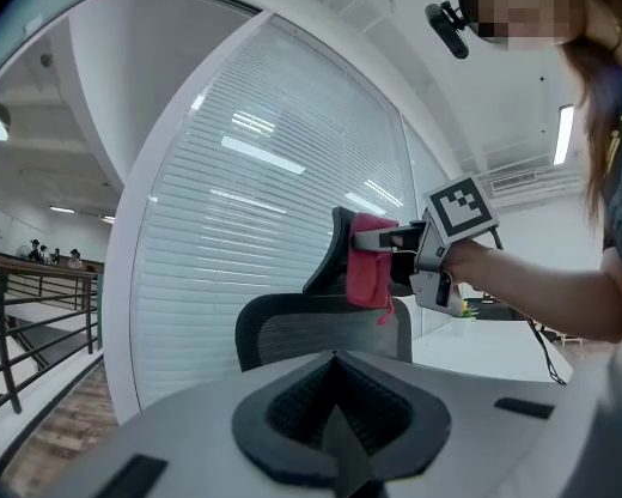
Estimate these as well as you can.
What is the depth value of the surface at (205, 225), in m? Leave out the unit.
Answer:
0.35
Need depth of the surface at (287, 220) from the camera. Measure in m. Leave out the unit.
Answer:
0.47
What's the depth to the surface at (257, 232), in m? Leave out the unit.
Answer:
0.42
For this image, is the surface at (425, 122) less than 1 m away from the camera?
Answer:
no
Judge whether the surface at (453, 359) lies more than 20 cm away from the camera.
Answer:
yes
